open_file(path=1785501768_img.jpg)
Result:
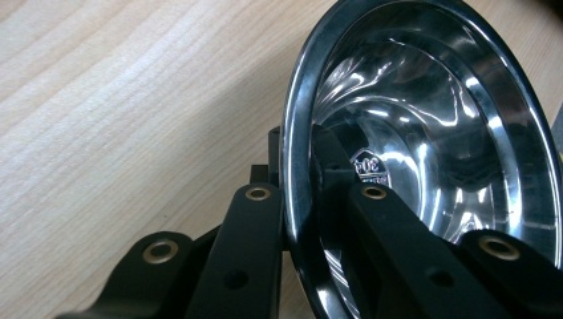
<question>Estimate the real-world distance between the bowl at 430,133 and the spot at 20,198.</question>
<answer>~18.1 cm.</answer>
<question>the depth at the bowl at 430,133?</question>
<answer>~15.1 cm.</answer>
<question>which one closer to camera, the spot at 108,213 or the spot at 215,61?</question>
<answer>The spot at 108,213.</answer>
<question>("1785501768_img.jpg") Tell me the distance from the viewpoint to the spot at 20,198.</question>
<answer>~10.2 cm.</answer>
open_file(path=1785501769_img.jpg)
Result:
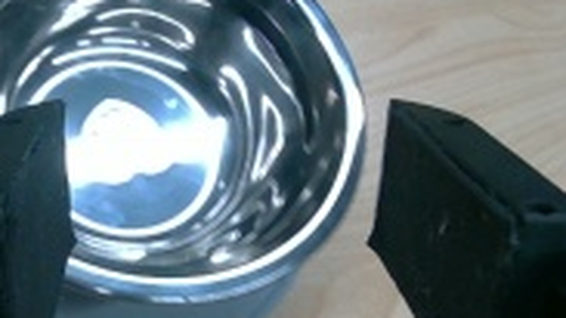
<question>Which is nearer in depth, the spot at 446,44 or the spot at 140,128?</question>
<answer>The spot at 140,128.</answer>
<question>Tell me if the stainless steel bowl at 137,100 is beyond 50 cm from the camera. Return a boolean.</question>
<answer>False</answer>
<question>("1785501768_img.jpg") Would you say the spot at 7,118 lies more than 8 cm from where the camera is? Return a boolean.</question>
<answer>True</answer>
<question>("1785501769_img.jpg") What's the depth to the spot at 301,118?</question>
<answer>~23.0 cm.</answer>
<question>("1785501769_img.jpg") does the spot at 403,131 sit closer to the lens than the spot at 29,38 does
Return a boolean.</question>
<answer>True</answer>
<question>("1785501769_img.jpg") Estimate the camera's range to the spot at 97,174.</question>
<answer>~22.3 cm.</answer>
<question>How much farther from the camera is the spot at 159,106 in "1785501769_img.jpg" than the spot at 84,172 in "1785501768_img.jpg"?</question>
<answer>13.3 cm.</answer>
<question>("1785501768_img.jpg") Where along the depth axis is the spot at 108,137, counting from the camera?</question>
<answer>~11.5 cm.</answer>
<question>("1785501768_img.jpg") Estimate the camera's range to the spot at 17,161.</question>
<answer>~10.5 cm.</answer>
